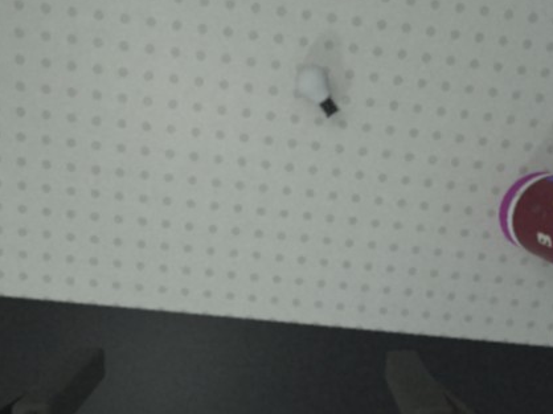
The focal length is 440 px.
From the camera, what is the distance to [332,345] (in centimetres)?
119.2

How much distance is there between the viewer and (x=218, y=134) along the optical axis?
1.189ft

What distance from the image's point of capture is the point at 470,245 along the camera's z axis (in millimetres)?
379

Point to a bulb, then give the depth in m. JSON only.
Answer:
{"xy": [316, 87], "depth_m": 0.332}

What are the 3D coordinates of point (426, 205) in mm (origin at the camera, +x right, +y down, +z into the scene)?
(129, -1, 373)

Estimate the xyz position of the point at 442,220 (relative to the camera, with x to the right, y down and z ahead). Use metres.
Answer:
(0.144, 0.011, 0.375)

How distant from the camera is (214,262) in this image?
38.2cm

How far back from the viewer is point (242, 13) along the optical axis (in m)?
0.346

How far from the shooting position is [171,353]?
1.195m

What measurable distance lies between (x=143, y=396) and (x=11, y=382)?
358 millimetres

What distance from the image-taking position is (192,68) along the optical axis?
1.160 ft

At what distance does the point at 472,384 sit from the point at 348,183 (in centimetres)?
111.2

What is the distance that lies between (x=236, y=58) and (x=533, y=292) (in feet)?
1.082

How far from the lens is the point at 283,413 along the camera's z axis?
4.030 feet
